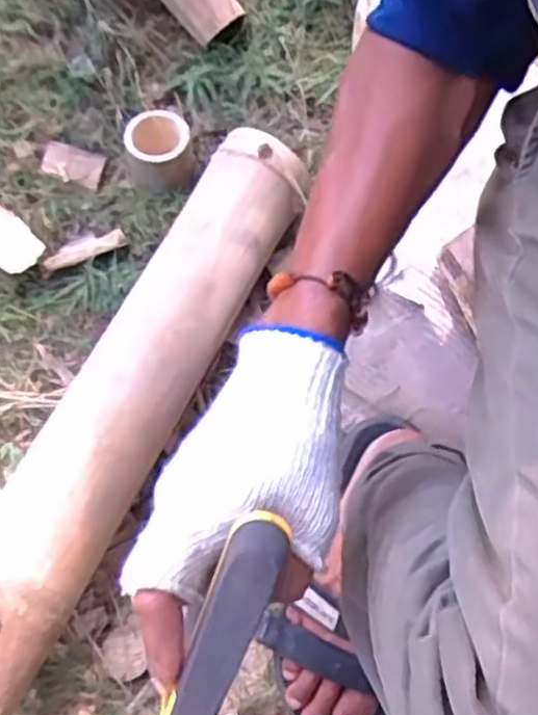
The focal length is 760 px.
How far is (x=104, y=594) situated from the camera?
64.3cm

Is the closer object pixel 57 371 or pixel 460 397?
pixel 460 397

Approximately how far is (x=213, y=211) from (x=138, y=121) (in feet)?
0.449

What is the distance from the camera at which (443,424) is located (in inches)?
26.17

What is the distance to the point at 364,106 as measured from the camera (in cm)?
40.3

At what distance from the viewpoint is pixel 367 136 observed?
0.399m

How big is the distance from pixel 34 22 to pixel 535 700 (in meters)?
0.773

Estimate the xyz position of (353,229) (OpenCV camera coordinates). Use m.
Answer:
(0.044, -0.065, 0.391)

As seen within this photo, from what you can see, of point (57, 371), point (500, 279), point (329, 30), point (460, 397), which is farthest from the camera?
point (329, 30)

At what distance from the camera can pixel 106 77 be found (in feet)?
2.562

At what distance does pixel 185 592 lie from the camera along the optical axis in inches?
12.95

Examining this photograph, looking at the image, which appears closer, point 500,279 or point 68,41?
point 500,279

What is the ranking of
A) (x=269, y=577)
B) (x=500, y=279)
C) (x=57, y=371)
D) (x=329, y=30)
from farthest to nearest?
(x=329, y=30) > (x=57, y=371) > (x=500, y=279) > (x=269, y=577)

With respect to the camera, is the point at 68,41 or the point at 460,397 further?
the point at 68,41

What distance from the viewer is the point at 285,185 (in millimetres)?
694

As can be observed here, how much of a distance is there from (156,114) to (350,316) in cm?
44.6

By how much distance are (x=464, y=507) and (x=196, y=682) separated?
5.51 inches

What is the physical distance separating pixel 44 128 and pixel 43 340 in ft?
0.693

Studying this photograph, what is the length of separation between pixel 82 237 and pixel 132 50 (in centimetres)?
20.2

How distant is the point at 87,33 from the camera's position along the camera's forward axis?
789 millimetres

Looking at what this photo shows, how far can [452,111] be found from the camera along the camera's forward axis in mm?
402

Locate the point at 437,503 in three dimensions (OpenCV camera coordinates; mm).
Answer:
(81, 70, 354)

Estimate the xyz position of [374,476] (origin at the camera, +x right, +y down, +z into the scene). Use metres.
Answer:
(0.073, 0.082, 0.511)
